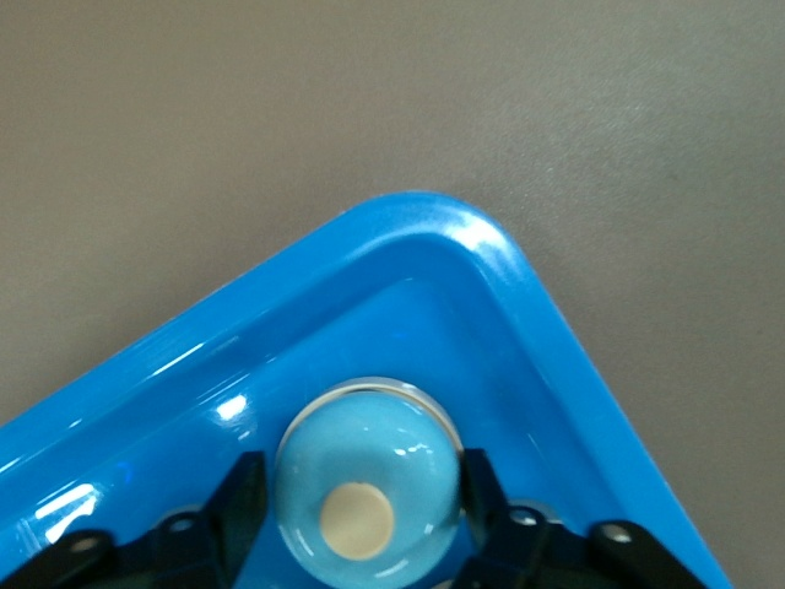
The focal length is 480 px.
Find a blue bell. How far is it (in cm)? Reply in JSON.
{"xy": [367, 476], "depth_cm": 12.8}
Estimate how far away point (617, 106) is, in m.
0.17
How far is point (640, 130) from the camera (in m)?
0.17
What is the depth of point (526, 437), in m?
0.16
